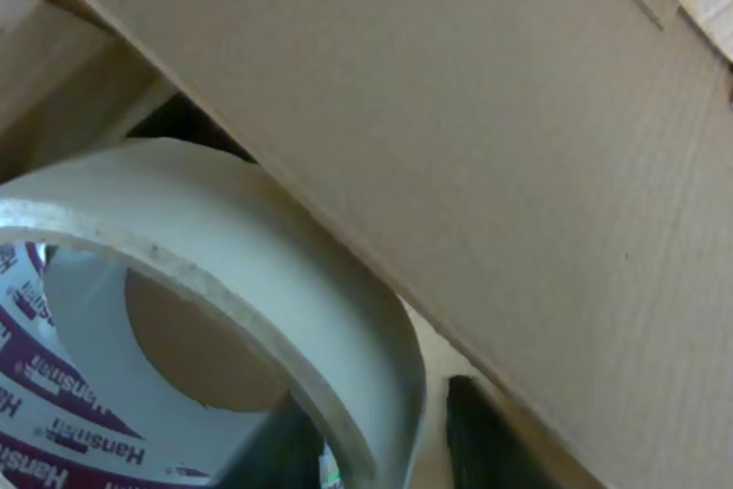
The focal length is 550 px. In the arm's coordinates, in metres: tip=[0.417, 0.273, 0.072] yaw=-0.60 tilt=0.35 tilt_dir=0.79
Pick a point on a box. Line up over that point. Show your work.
Box: pixel (444, 56)
Spot straight below the gripper: (387, 403)
Gap right in the picture ≈ 0.010 m
Gap up in the picture ≈ 0.060 m
Picture right, in the arm's axes = (cos(yaw), sin(yaw)) = (cos(-0.60), sin(-0.60)) = (0.825, -0.565)
Picture up, in the arm's axes = (-sin(yaw), cos(yaw)) = (0.565, 0.825)
Move = gap right * picture right + gap up * picture up = 0.010 * (0.825, -0.565) + 0.060 * (0.565, 0.825) = (0.042, 0.044) m
New position = tip + move = (0.417, 0.273) + (0.042, 0.044) = (0.459, 0.317) m
Length of the move = sqrt(0.042^2 + 0.044^2) = 0.061 m
Lined up before moving (within 0.02 m)? 0.061 >= 0.02, so no
